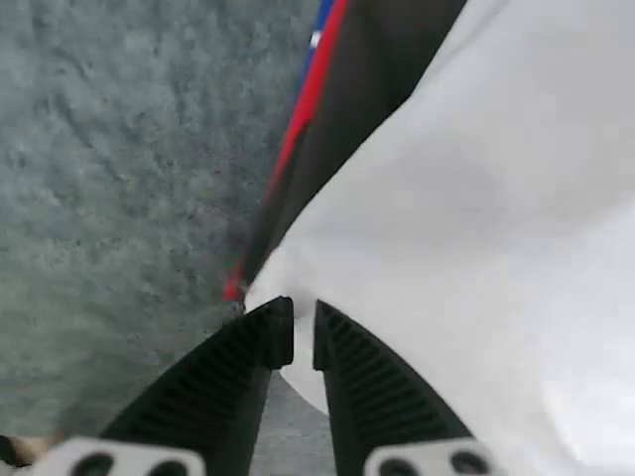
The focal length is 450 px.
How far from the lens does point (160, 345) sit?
0.221 metres

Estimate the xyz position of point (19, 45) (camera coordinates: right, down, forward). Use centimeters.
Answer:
(-10.7, -6.9, 16.5)

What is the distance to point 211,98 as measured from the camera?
175mm

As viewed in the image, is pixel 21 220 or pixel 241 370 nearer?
pixel 241 370

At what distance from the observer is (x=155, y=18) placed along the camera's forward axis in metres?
0.163

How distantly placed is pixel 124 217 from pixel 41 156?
3.9cm

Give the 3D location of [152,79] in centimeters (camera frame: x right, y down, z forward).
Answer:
(-6.1, -5.8, 17.1)

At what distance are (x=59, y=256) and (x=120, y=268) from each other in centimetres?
2.6

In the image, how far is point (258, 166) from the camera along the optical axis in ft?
0.610

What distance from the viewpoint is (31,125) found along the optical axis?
0.580 ft

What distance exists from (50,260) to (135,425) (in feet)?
0.488

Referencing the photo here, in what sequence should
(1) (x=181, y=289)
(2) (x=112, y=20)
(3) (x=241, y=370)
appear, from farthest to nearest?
1. (1) (x=181, y=289)
2. (2) (x=112, y=20)
3. (3) (x=241, y=370)

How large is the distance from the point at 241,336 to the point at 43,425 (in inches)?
7.93

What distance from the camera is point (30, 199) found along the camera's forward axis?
0.620 ft

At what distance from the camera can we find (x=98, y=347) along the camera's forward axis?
0.221 meters

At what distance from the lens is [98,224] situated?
0.638 feet

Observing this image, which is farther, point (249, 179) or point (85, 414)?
point (85, 414)
